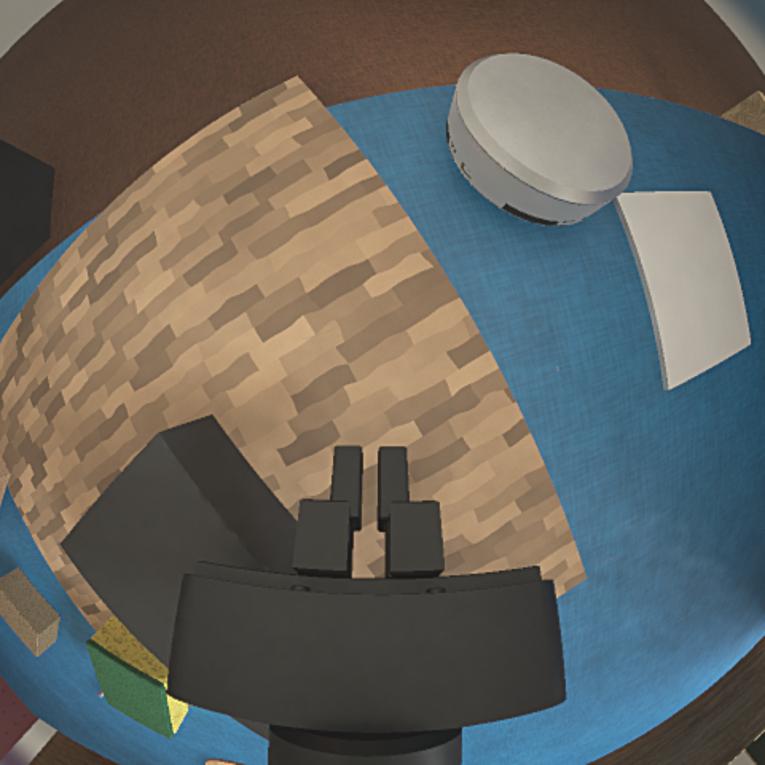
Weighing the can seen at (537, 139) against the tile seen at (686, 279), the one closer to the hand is the can.
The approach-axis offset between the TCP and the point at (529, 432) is 19 mm.
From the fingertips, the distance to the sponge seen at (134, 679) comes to 217 mm.
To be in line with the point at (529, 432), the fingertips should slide 70 mm to the right.
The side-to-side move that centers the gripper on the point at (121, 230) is 135 mm to the left.
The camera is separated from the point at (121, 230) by 139 mm.
